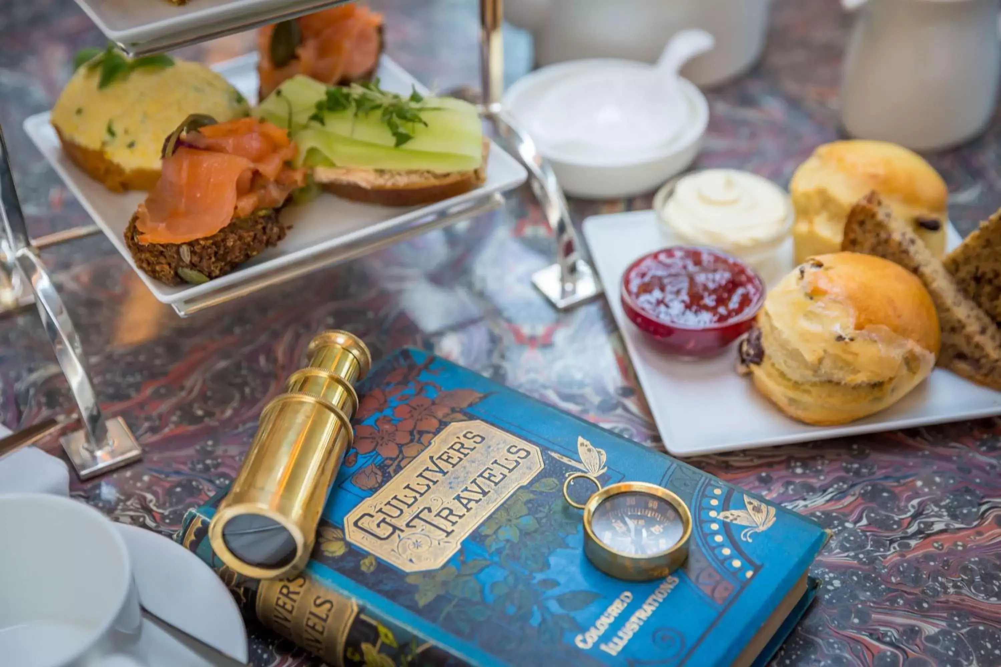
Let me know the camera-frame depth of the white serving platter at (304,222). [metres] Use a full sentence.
Relative to the camera, the white serving platter at (304,222) sits at a depth of 0.624 m.
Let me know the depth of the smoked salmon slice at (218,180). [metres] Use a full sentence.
Relative to the camera, the smoked salmon slice at (218,180) sits at a depth of 0.582 m.
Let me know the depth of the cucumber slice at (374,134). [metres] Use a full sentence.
Relative to the camera, the cucumber slice at (374,134) sits at a depth of 0.615 m.
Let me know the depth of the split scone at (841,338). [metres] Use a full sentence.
Relative to the camera, the split scone at (841,338) sits at a depth of 0.576 m.
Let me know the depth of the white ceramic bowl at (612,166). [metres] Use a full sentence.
Relative to the camera, the white ceramic bowl at (612,166) sits at a depth of 0.712 m.
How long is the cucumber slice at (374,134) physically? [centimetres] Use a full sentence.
Measured end to end, the cucumber slice at (374,134) is approximately 9.2 cm.
